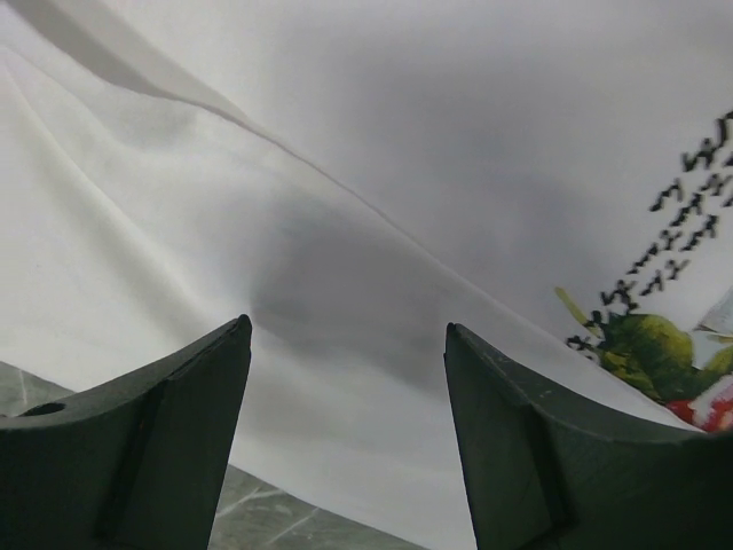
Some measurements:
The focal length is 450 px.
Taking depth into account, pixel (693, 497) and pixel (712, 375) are 160 mm apart.
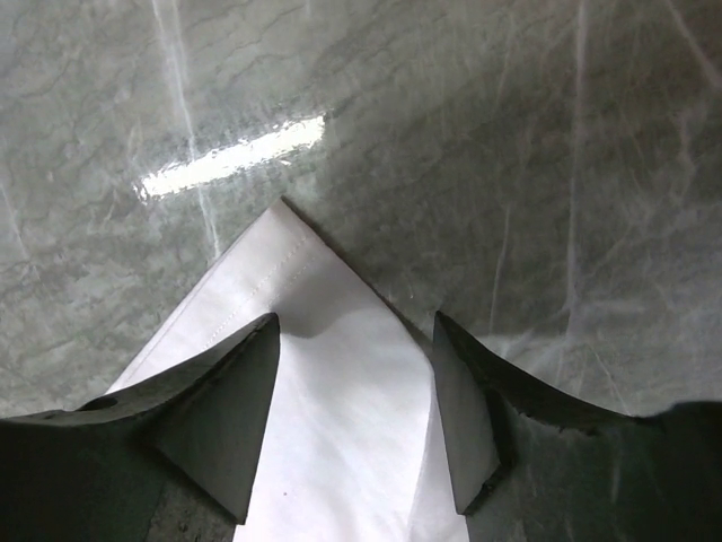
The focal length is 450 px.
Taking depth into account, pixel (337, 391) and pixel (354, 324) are 31 mm apart.
